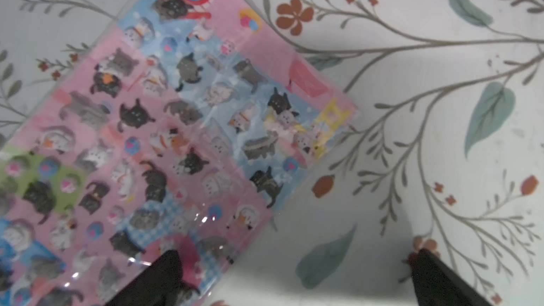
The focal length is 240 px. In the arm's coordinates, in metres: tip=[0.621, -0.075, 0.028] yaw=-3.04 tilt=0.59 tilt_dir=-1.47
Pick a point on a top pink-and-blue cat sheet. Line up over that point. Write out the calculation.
Top pink-and-blue cat sheet: at (159, 158)
Spot straight below the gripper: (295, 260)
Gap right in the picture ≈ -0.057 m
Gap up in the picture ≈ 0.039 m
Picture right, in the arm's axes = (cos(yaw), sin(yaw)) = (cos(-3.04), sin(-3.04)) = (-0.995, -0.101)
Picture up, in the arm's axes = (-sin(yaw), cos(yaw)) = (0.101, -0.995)
Move = gap right × picture right + gap up × picture up = -0.057 × (-0.995, -0.101) + 0.039 × (0.101, -0.995) = (0.061, -0.033) m
New position = tip + move = (0.621, -0.075) + (0.061, -0.033) = (0.682, -0.108) m
Distance to move = √(0.061² + (-0.033)²) = 0.069 m
Already lined up (within 0.02 m)? 0.069 ≥ 0.02, so no
